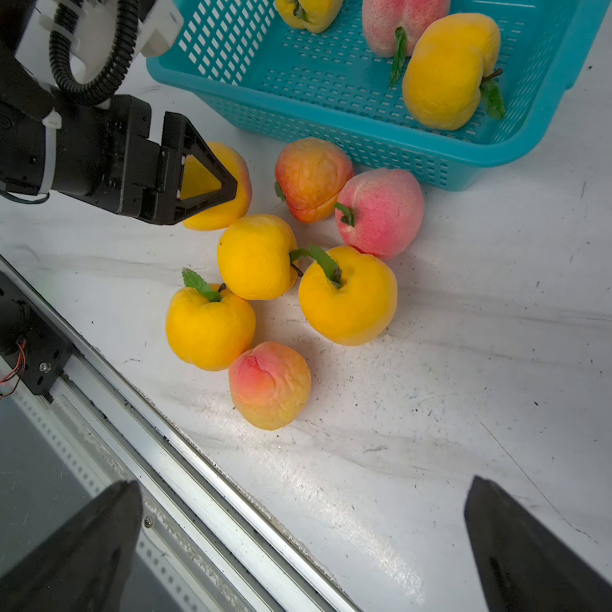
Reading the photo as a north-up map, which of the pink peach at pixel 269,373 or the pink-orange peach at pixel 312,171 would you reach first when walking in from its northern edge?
The pink-orange peach

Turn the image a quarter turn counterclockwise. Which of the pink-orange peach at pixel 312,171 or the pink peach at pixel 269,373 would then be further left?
The pink-orange peach

